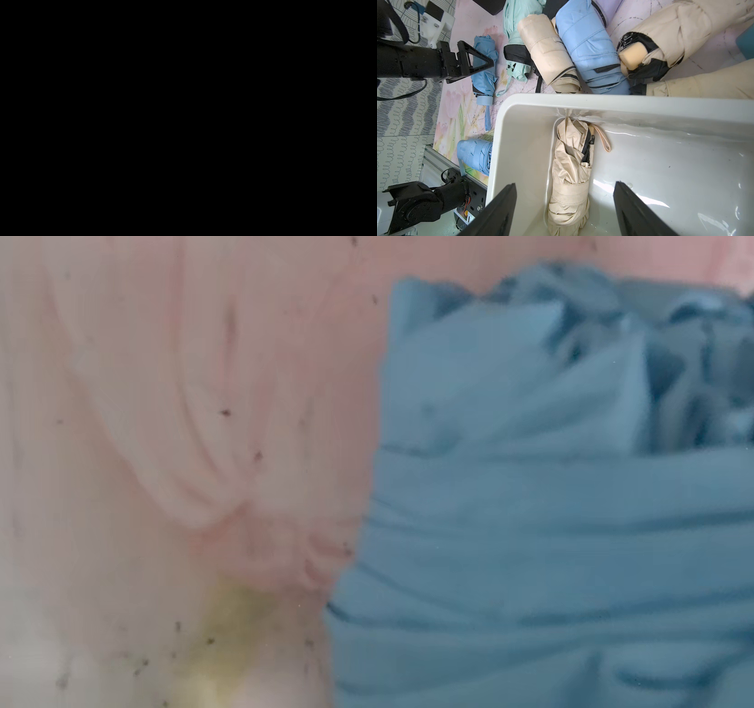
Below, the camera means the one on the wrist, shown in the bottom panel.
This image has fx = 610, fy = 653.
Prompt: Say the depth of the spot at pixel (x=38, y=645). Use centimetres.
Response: 11.3 cm

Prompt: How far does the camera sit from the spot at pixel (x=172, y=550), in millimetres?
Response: 108 mm

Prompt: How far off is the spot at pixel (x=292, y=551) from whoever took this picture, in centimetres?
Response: 10.8 cm

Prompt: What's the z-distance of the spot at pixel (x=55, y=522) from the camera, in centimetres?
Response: 10.8 cm

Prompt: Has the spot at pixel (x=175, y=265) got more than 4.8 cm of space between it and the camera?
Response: Yes

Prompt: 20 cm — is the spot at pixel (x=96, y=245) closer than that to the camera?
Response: Yes

